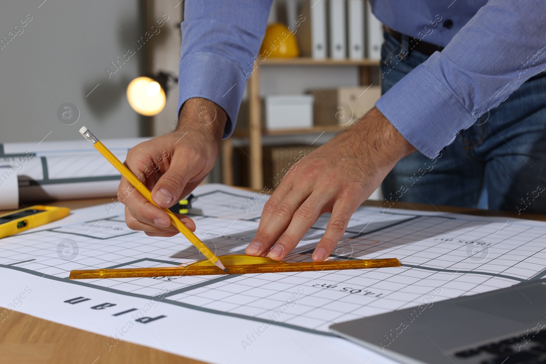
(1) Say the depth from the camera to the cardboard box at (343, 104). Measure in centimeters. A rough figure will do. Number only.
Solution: 307
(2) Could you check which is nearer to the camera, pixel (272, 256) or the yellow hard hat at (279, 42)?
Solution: pixel (272, 256)
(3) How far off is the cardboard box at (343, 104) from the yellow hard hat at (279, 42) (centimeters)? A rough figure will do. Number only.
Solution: 40
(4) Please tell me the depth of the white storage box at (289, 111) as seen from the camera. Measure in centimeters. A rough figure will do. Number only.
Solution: 299
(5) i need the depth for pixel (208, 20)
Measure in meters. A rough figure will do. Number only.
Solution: 1.56
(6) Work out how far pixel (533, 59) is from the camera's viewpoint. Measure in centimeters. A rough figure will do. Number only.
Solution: 135
